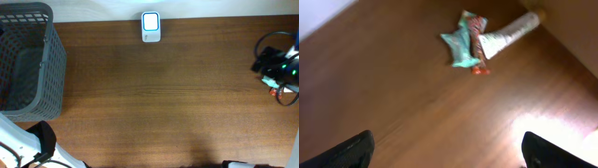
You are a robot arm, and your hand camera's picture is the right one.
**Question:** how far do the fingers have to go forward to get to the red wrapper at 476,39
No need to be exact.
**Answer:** about 40 cm

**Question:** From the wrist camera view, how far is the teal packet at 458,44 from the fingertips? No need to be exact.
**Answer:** about 37 cm

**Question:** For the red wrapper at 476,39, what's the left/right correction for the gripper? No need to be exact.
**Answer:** right: 9 cm

